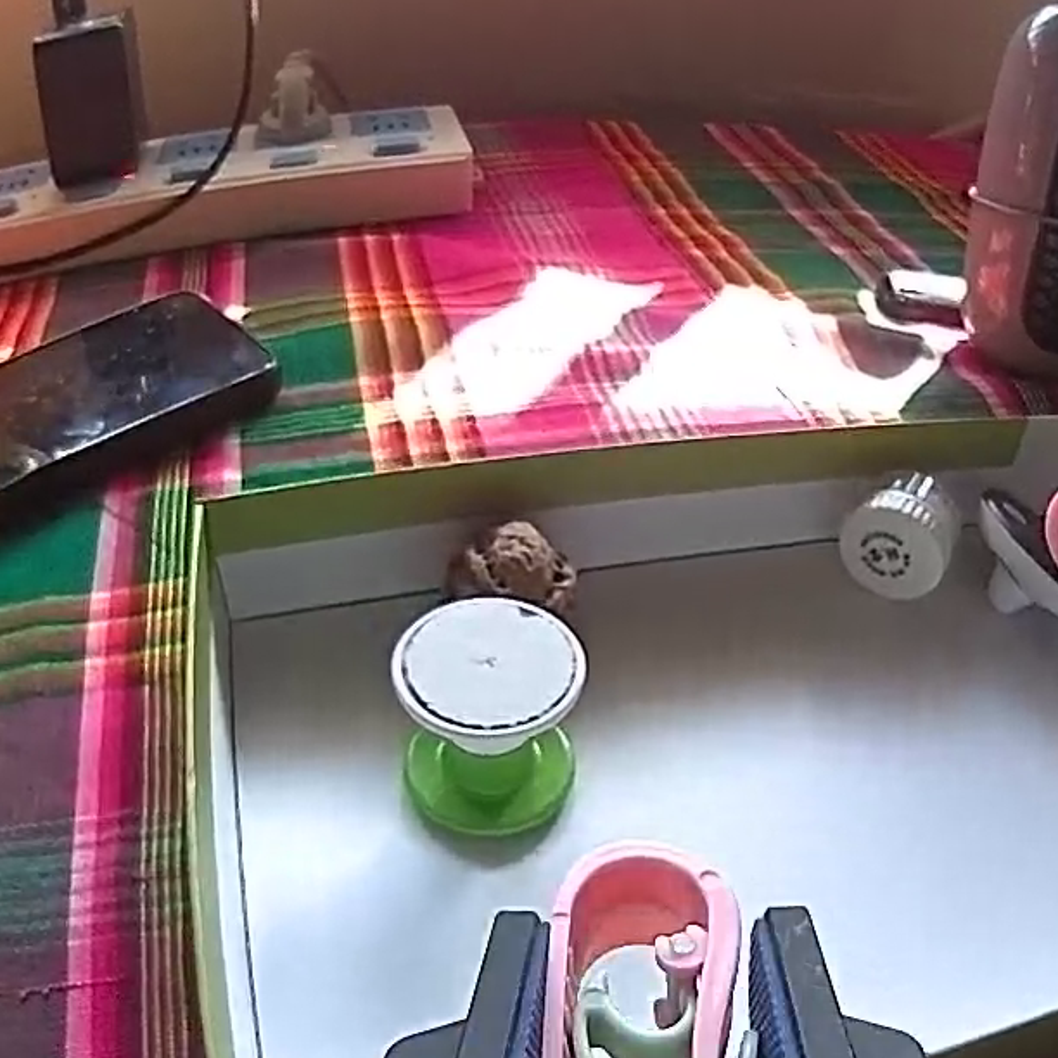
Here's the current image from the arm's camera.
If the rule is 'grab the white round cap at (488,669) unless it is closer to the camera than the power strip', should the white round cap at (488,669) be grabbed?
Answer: No.
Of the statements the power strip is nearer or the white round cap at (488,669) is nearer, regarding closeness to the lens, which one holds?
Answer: The white round cap is nearer.
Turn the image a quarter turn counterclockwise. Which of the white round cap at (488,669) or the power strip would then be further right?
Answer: The white round cap.
